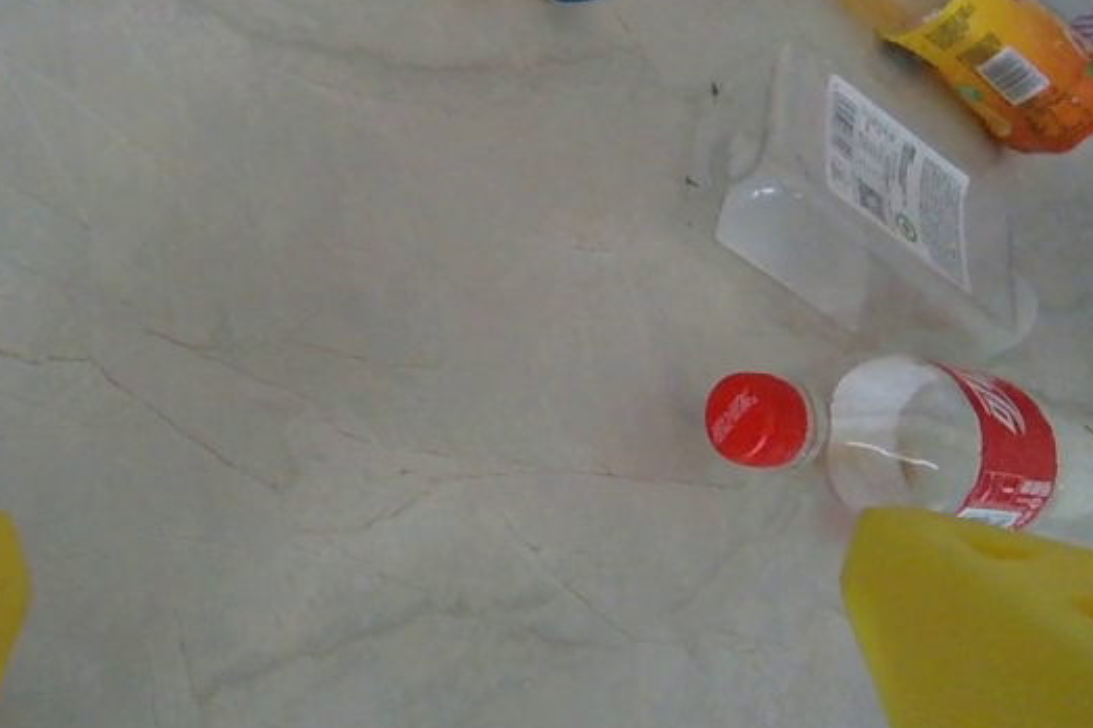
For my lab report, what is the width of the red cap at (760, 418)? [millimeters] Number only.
31
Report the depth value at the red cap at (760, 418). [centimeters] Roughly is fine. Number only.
25
